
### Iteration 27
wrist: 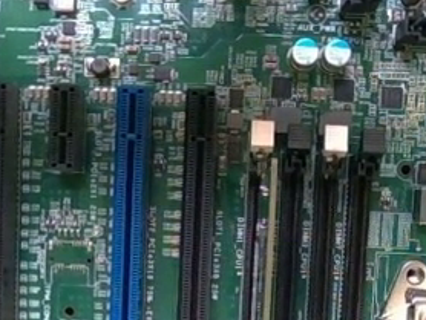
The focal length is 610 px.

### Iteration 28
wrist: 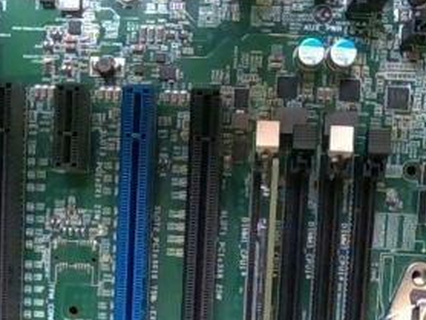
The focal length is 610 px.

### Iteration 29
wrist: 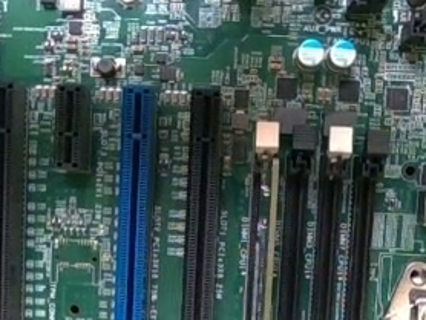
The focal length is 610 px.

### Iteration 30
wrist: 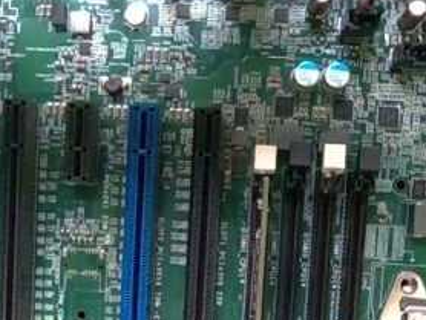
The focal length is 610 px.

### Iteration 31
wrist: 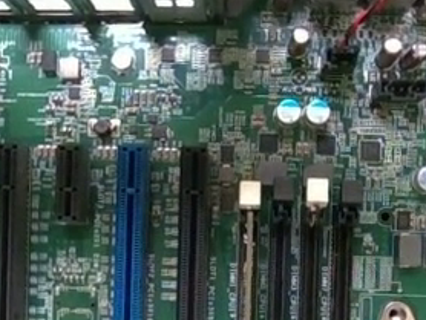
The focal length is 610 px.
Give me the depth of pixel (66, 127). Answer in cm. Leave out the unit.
20.9
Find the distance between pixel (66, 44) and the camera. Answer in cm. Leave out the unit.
21.3
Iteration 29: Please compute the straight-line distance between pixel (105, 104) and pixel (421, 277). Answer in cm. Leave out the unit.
11.3
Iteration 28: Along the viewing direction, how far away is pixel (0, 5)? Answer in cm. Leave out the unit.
19.5
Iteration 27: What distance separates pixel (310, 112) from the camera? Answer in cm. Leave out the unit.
19.0
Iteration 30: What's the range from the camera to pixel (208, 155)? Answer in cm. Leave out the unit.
19.4
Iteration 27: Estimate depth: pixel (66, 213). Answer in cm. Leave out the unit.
19.0
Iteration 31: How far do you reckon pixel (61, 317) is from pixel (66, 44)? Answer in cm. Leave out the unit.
9.4
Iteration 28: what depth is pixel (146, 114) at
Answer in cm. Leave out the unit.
18.4
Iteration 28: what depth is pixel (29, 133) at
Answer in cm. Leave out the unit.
19.2
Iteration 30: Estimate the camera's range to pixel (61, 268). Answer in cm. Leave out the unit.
20.1
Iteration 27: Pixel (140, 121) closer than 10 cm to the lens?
no
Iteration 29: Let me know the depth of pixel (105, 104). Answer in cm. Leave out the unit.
19.3
